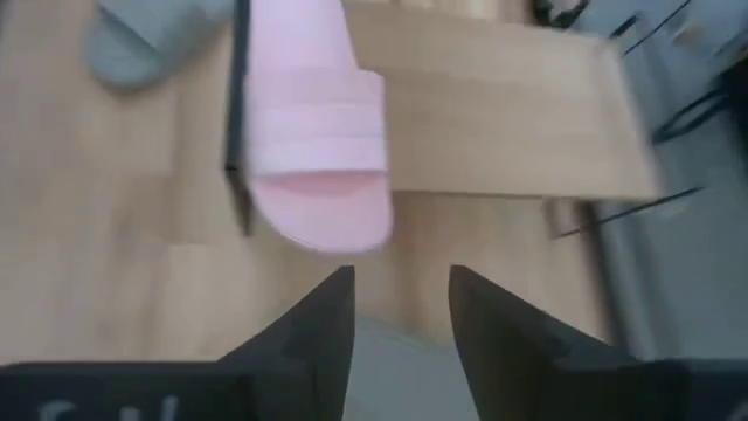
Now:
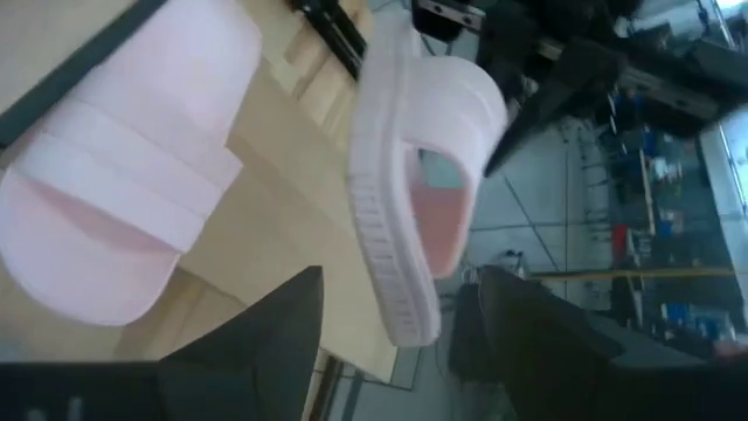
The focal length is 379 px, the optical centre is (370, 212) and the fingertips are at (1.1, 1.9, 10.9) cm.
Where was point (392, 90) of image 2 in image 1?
out of view
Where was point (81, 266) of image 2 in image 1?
[327, 215]
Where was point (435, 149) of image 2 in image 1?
out of view
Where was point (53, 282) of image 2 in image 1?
[319, 234]
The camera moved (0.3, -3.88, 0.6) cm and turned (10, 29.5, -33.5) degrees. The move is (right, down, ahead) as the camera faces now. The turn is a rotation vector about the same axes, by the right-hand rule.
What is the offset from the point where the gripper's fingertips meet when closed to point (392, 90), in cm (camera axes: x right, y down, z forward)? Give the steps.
In image 1: out of view, so can't triangulate
Depth by eye ≈ 15.6 cm
Right of the camera = (x - centre x) × depth / focal length = (392 - 370) × 15.6 / 379 = 0.9 cm
Down from the camera = (y - centre y) × depth / focal length = (90 - 212) × 15.6 / 379 = -5.0 cm
From the fingertips = (right, down, depth) - fingertips = (0.9, -5.0, 15.6) - (1.1, 1.9, 10.9) = (-0.2, -6.9, 4.7) cm
Between the fingers? no
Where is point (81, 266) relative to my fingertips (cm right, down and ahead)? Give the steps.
In image 1: (327, 215)
Lens distortion: small
Without the rotation = (327, 215) rotated by (-10, -29.5, 33.5) degrees = (92, 191)
Shift in y = 191 - 266 = -75 px
Pixels from centre = 191 - 212 = -21 px
Depth = (focal length × move down - pixels from centre × move ahead) / shift = (379 × (-3.88) - (-21) × 0.6) / (-75) = (-1470.52 - (-12.6)) / (-75) = -1457.92 / (-75) = 19.4 cm
Right of the camera ≈ -15.0 cm
Down from the camera ≈ 2.8 cm
From the fingertips = (right, down, depth) - fingertips = (-15.0, 2.8, 19.4) - (1.1, 1.9, 10.9) = (-16.1, 0.9, 8.5) cm
Between the fingers? no
